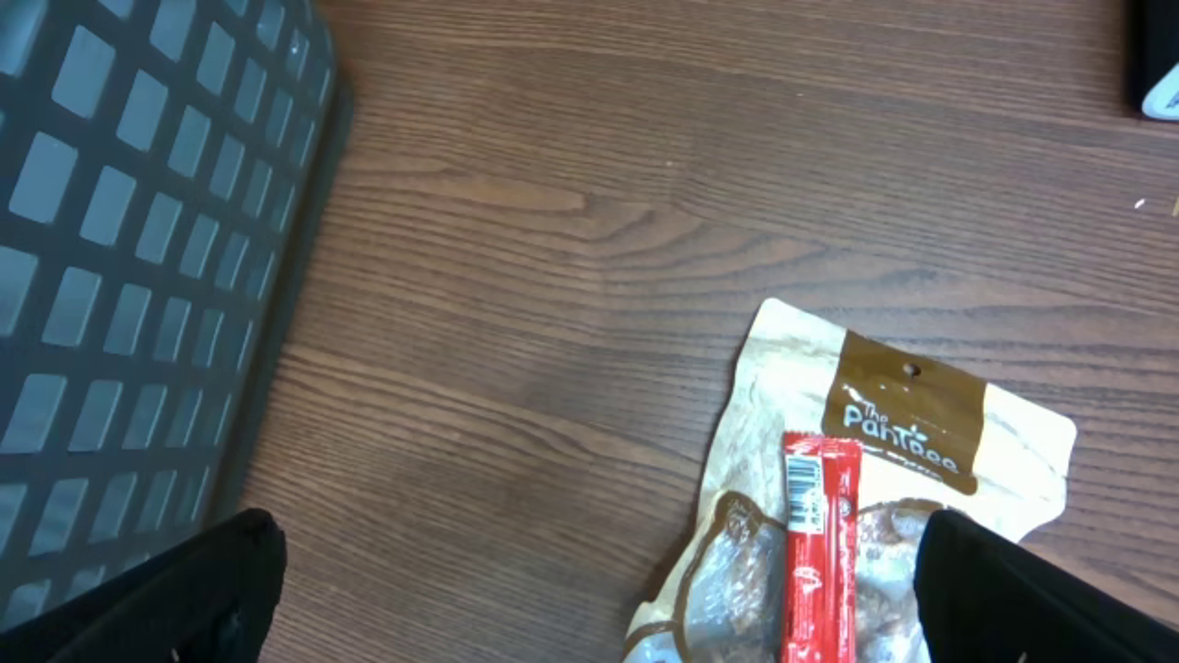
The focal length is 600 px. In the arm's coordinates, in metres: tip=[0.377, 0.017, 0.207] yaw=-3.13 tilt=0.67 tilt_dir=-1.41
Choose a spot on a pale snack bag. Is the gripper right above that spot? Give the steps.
Pale snack bag: pixel (968, 450)
Where the gripper would land: (640, 487)
Gap right in the image: about 0.150 m
Gap up in the image: about 0.019 m
Image right, in the arm's axes = (cos(yaw), sin(yaw)) = (cos(-3.13), sin(-3.13)) = (-1.000, -0.012)
Image up, in the arm's axes = (-sin(yaw), cos(yaw)) = (0.012, -1.000)
Move = gap right * image right + gap up * image up = 0.150 * (-1.000, -0.012) + 0.019 * (0.012, -1.000) = (-0.150, -0.021) m
New position = tip + move = (0.377, 0.017) + (-0.150, -0.021) = (0.227, -0.004) m
Length of the move = sqrt((-0.150)^2 + (-0.021)^2) = 0.151 m
Lined up (within 0.02 m)? 0.151 >= 0.02, so no
